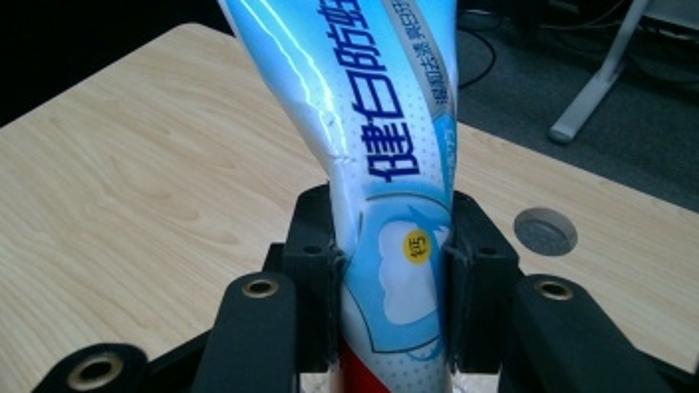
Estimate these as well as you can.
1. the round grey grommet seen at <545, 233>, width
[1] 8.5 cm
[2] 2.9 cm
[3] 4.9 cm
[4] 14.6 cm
[3]
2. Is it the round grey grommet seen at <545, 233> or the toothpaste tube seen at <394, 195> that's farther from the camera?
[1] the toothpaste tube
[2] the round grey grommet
[2]
